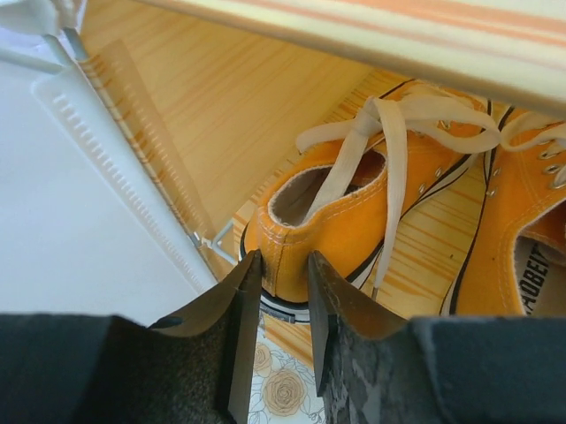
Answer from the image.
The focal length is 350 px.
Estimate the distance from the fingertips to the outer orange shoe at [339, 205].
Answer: 3.3 cm
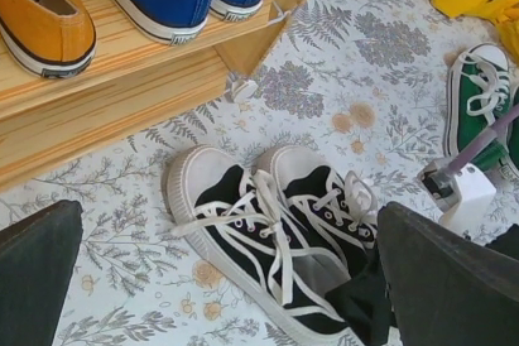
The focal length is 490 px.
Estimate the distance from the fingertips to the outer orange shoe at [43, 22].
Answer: 24.2 cm
